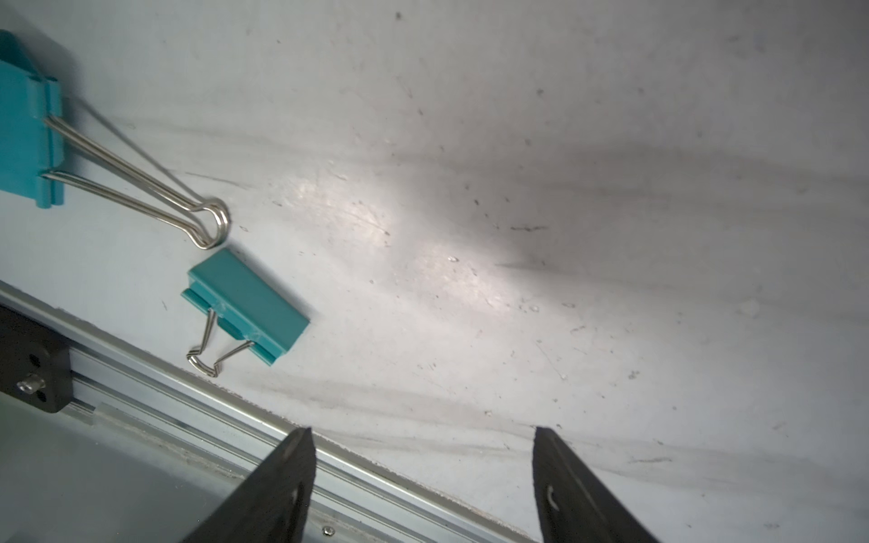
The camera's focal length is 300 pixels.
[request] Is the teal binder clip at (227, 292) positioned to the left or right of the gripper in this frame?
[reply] Left, I think.
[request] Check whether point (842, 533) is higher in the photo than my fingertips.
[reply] No.
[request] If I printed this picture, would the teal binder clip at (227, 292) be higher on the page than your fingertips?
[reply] Yes.
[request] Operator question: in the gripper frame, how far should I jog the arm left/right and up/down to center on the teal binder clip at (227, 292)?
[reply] Go 84 millimetres to the left and 23 millimetres up.
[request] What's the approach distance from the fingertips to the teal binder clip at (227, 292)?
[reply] About 48 millimetres along the axis.
